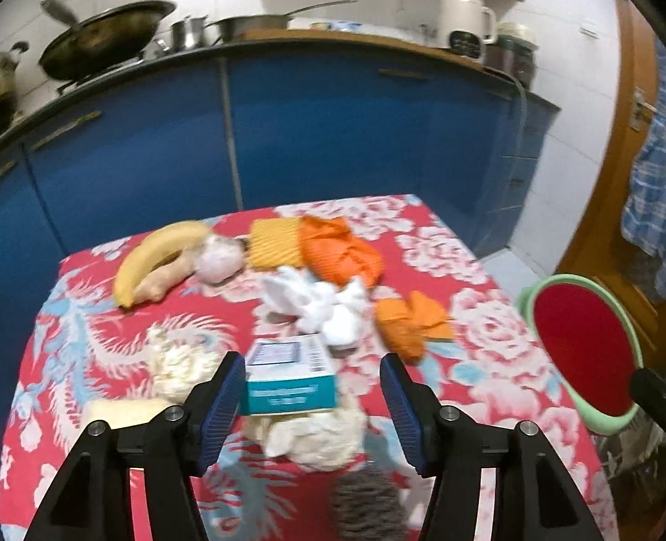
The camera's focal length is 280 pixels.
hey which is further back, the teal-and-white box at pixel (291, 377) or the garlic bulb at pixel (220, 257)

The garlic bulb is deeper.

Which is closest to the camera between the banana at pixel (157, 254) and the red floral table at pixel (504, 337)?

The red floral table sits closer.

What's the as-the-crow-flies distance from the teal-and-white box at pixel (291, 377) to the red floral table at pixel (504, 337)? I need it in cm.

About 21.2 cm, straight-line.

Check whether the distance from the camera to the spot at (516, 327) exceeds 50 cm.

no

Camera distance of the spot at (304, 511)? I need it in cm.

Close to 12.4 cm.

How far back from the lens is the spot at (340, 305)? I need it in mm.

Approximately 213 mm.

